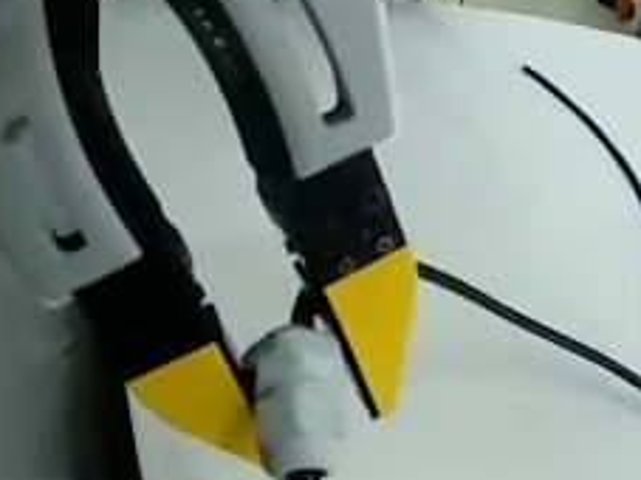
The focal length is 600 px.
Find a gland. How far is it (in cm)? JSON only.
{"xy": [297, 413], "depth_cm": 11.8}
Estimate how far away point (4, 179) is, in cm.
9.3
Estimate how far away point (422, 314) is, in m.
0.305
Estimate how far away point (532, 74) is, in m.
0.513
